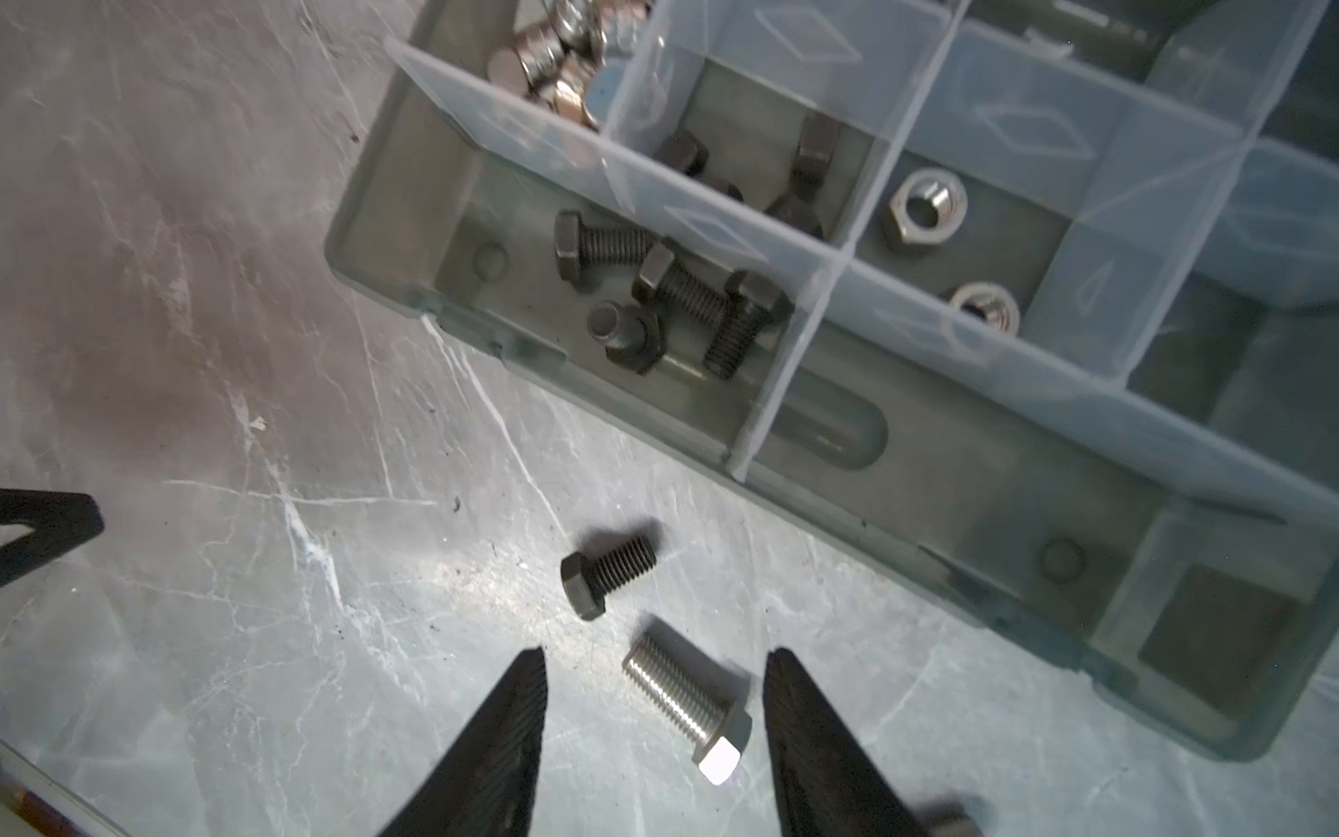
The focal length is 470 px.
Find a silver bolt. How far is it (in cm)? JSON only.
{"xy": [713, 722], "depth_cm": 16.8}
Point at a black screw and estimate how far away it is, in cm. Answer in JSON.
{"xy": [583, 245], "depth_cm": 17.0}
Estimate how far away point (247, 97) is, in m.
0.21
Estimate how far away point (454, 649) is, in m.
0.20
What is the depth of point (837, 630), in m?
0.18
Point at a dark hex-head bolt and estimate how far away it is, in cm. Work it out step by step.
Location: (760, 303)
Edges: (705, 354), (772, 281)
Span in pixels = sqrt((772 - 705)^2 + (354 - 281)^2) = 99 px
Real span: about 3.3 cm
Depth = focal length * real span / span in pixels = 470 * 3.3 / 99 = 15.7 cm
